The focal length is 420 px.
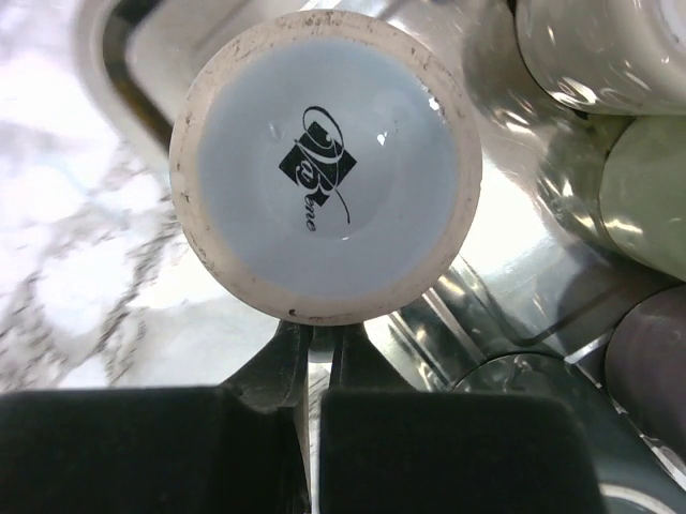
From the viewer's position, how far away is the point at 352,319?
0.12 meters

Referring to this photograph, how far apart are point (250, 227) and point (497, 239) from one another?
14.0cm

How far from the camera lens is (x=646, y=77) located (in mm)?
117

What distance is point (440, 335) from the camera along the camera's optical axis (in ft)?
0.74

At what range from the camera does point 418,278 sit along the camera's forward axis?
0.382 feet

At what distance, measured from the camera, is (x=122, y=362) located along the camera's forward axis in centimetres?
23.9

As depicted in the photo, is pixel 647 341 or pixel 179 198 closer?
pixel 179 198

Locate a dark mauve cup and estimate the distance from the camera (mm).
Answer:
[649, 364], 188 mm

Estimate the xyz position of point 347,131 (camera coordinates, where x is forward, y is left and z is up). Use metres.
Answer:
(0.116, -0.001, 0.035)

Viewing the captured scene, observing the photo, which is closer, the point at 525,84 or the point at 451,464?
the point at 451,464

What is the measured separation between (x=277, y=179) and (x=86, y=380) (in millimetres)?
205

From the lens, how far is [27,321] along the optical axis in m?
0.23

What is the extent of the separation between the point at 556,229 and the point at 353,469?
0.686ft

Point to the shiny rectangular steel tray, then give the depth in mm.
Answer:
[504,289], 218 mm

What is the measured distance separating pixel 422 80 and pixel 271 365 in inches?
3.14

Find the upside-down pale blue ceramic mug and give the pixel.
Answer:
(327, 161)

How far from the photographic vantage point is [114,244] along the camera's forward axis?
22.0 centimetres

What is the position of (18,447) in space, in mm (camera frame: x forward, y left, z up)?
(32, 25, -14)

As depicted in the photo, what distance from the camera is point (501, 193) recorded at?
0.20m

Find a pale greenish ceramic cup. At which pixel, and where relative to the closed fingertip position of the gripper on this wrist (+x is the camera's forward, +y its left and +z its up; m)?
[643,193], offset (0.020, -0.127, 0.046)

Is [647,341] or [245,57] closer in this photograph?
[245,57]
